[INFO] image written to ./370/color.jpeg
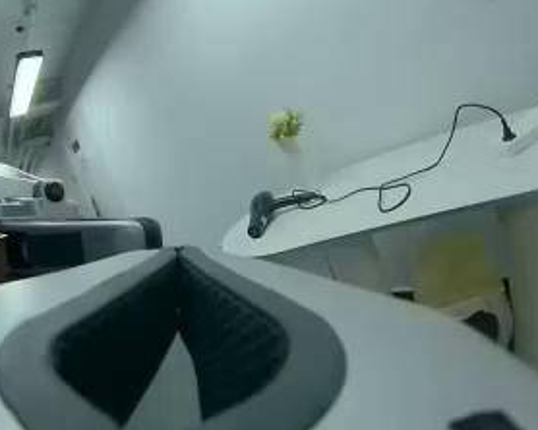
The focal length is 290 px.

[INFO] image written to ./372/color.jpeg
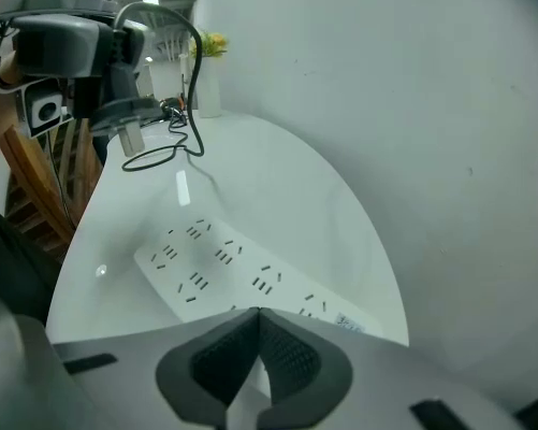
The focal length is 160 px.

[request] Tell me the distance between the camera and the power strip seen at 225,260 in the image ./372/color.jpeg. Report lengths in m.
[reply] I'd estimate 0.14 m.
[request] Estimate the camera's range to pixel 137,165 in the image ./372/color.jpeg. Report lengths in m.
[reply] The depth is 0.31 m.
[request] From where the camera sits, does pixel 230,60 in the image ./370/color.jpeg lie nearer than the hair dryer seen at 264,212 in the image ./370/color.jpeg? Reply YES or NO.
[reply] NO.
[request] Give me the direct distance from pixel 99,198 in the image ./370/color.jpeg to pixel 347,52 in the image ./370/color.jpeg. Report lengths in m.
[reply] roughly 3.23 m
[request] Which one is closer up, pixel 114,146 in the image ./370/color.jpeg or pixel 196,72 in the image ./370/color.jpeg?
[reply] That would be pixel 196,72 in the image ./370/color.jpeg.
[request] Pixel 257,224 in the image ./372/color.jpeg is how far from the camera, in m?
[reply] That's 0.20 m.
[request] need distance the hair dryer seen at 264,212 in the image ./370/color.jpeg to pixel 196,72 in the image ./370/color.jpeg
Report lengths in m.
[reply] It comes to 0.99 m.
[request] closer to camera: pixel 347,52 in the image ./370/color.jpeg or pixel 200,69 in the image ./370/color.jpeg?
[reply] Looks like pixel 347,52 in the image ./370/color.jpeg.
